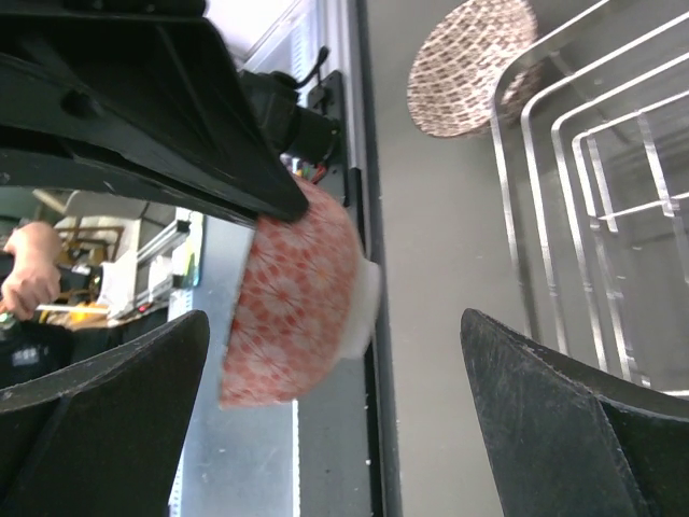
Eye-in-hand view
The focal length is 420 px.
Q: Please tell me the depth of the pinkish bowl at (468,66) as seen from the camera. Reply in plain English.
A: The depth is 35.4 centimeters.
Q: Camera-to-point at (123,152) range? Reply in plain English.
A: It's about 12.9 centimeters away.
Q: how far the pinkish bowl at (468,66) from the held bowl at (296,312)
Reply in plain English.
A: Looks like 29.6 centimeters.
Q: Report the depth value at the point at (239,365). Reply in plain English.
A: Around 15.5 centimeters.
